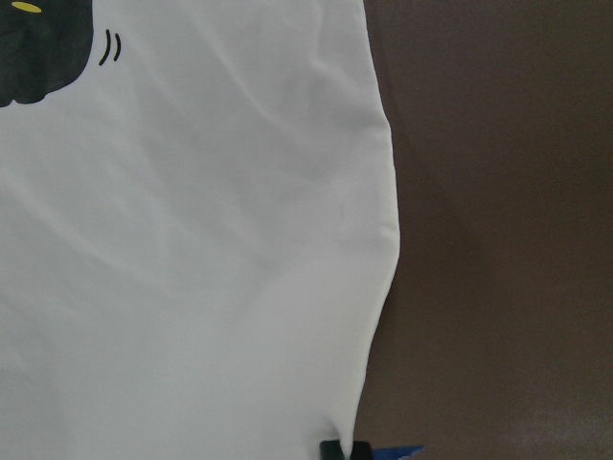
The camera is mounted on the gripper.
[INFO] the point at (x=283, y=188) camera distance: 9.9 inches
[INFO] camera-to-point at (x=157, y=194) distance: 10.5 inches
[INFO] lens-to-point at (x=289, y=153) distance: 9.8 inches
[INFO] the point at (x=289, y=153) to the point at (x=105, y=277) straight line: 5.5 inches
[INFO] the point at (x=328, y=309) distance from viewpoint: 9.5 inches
